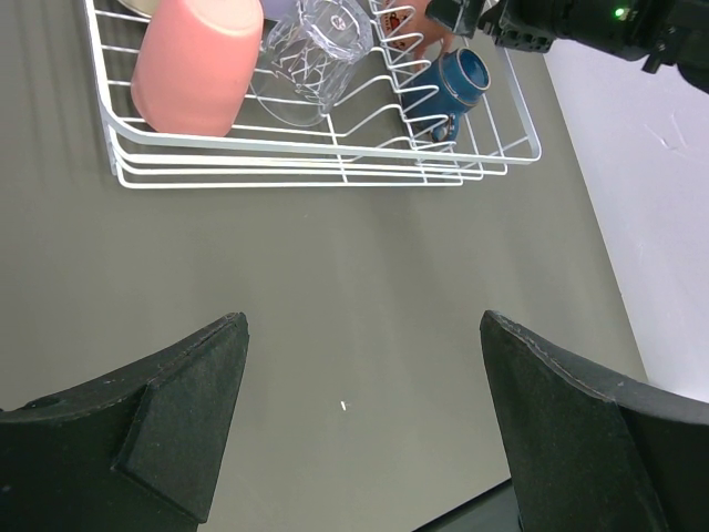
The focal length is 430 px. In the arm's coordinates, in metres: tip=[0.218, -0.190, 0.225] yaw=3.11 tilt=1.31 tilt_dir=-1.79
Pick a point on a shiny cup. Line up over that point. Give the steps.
Shiny cup: at (317, 45)
Spot straight below the gripper: (202, 382)
Gap right in the image ≈ 0.021 m
Gap up in the image ≈ 0.229 m
Image right, in the arm's axes = (cos(yaw), sin(yaw)) = (cos(3.11), sin(3.11)) = (-1.000, 0.032)
Image up, in the arm's axes = (-sin(yaw), cos(yaw)) = (-0.032, -1.000)
Move = gap right × image right + gap up × image up = 0.021 × (-1.000, 0.032) + 0.229 × (-0.032, -1.000) = (-0.028, -0.228) m
New position = tip + move = (0.218, -0.190) + (-0.028, -0.228) = (0.190, -0.418) m
Distance to move = √((-0.028)² + (-0.228)²) = 0.230 m
Already lined up (within 0.02 m)? 0.230 ≥ 0.02, so no
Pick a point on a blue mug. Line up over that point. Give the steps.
Blue mug: at (460, 78)
Spot straight below the gripper: (202, 382)
Gap right in the image ≈ 0.183 m
Gap up in the image ≈ 0.296 m
Image right, in the arm's axes = (cos(yaw), sin(yaw)) = (cos(3.11), sin(3.11)) = (-1.000, 0.032)
Image up, in the arm's axes = (-sin(yaw), cos(yaw)) = (-0.032, -1.000)
Move = gap right × image right + gap up × image up = 0.183 × (-1.000, 0.032) + 0.296 × (-0.032, -1.000) = (-0.192, -0.290) m
New position = tip + move = (0.218, -0.190) + (-0.192, -0.290) = (0.026, -0.480) m
Distance to move = √((-0.192)² + (-0.290)²) = 0.348 m
Already lined up (within 0.02 m)? 0.348 ≥ 0.02, so no
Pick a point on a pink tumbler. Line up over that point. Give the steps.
Pink tumbler: at (195, 62)
Spot straight below the gripper: (202, 382)
Gap right in the image ≈ -0.057 m
Gap up in the image ≈ 0.170 m
Image right, in the arm's axes = (cos(yaw), sin(yaw)) = (cos(3.11), sin(3.11)) = (-1.000, 0.032)
Image up, in the arm's axes = (-sin(yaw), cos(yaw)) = (-0.032, -1.000)
Move = gap right × image right + gap up × image up = -0.057 × (-1.000, 0.032) + 0.170 × (-0.032, -1.000) = (0.052, -0.172) m
New position = tip + move = (0.218, -0.190) + (0.052, -0.172) = (0.270, -0.362) m
Distance to move = √(0.052² + (-0.172)²) = 0.180 m
Already lined up (within 0.02 m)? 0.180 ≥ 0.02, so no
